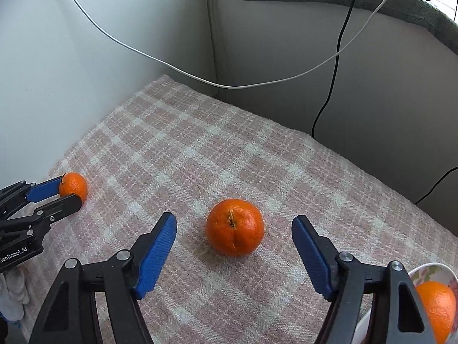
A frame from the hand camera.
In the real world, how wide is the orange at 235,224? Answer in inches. 1.5in wide.
